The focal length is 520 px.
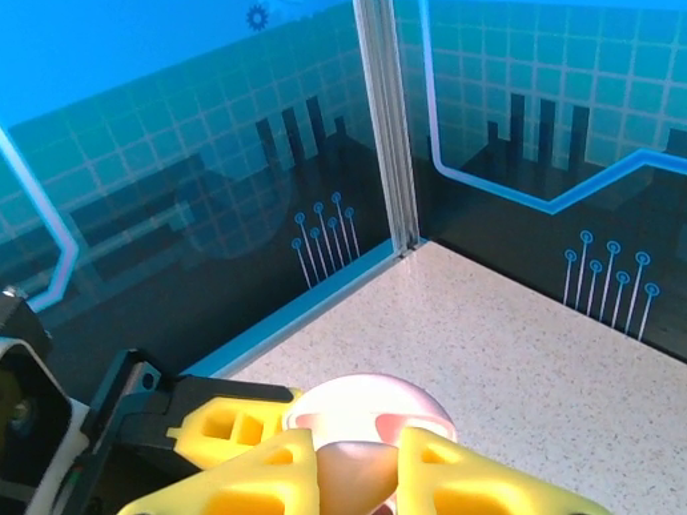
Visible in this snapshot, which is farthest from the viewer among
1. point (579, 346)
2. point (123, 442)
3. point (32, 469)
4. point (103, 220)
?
point (579, 346)

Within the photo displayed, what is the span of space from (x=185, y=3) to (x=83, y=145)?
0.203m

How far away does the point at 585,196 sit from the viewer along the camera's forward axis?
2.121 ft

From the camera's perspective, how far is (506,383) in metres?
0.662

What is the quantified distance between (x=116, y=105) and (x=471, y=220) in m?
0.534

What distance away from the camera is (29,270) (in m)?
0.611

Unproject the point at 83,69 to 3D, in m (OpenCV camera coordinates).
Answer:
(-0.284, -0.205, 0.570)

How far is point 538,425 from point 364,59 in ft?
1.850

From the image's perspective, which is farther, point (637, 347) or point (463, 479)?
point (637, 347)

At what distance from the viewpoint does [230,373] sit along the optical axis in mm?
774

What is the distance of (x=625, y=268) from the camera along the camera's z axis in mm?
649

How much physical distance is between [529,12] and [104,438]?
2.025 feet

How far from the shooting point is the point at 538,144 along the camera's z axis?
664mm

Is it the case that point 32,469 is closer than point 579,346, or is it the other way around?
point 32,469

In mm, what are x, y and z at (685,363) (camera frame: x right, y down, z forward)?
(427, 133, 637)

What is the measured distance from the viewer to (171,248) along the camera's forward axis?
714 millimetres

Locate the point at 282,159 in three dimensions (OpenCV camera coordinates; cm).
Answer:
(-8.9, -14.5, 77.2)

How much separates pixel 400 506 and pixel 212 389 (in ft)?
0.389

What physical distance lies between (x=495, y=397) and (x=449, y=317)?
158 millimetres

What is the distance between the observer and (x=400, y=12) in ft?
2.435

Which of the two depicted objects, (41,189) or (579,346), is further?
(579,346)

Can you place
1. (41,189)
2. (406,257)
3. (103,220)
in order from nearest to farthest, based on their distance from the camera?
(41,189) < (103,220) < (406,257)

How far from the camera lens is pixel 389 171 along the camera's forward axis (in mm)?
892
